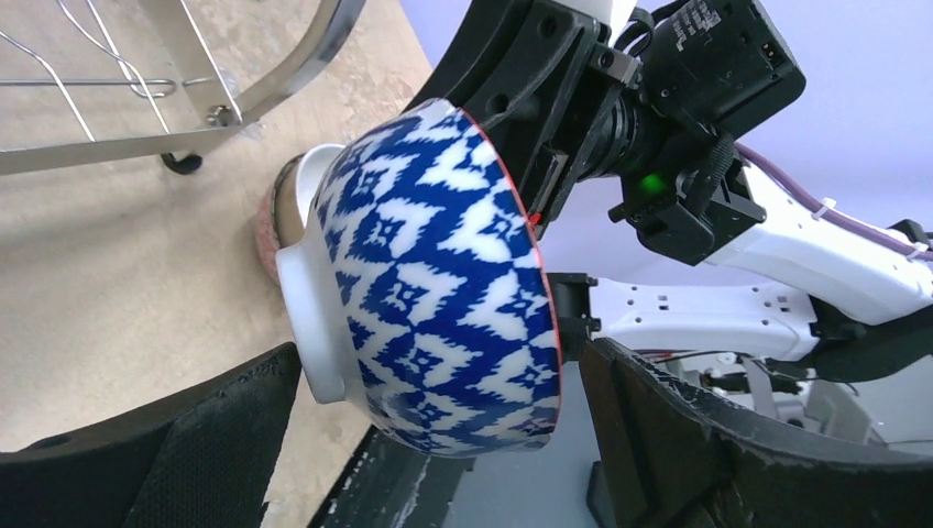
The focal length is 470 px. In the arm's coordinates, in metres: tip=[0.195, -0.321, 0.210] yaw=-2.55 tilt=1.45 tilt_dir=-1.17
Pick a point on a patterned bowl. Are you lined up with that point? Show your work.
Patterned bowl: pixel (419, 305)
Where the gripper would land if it went straight down: (134, 421)
Offset right in the picture ≈ -0.040 m, ignoring height (the point only appears right of the landing spot because of the viewpoint)
Offset up in the picture ≈ -0.007 m, ignoring height (the point only appears above the landing spot because of the viewpoint)
Picture right, in the arm's axes = (cos(yaw), sin(yaw)) = (cos(-2.55), sin(-2.55)) = (-0.830, -0.558)
Picture up, in the arm's axes = (-sin(yaw), cos(yaw)) = (0.558, -0.830)
Move = offset right · picture right + offset up · picture up = -0.040 · (-0.830, -0.558) + (-0.007) · (0.558, -0.830) = (0.029, 0.028) m
Target = tip + move = (0.195, -0.321) + (0.029, 0.028) = (0.224, -0.293) m
Distance to move = √(0.029² + 0.028²) = 0.040 m
Lined up (within 0.02 m)? 0.040 ≥ 0.02, so no
